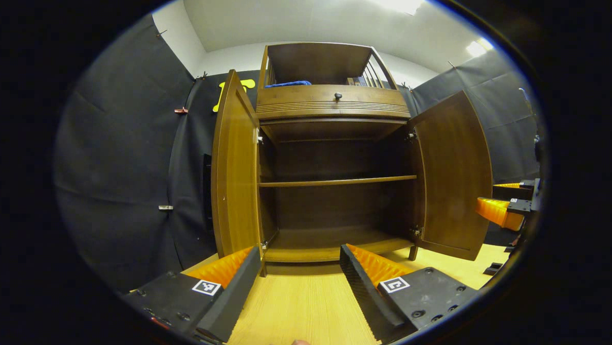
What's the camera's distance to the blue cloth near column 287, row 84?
about 58.8 cm

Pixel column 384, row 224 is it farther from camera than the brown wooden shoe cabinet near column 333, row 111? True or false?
true

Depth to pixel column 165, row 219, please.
about 68.2 cm

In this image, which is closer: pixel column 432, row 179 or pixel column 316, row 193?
pixel column 432, row 179

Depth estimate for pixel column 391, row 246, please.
about 51.4 cm

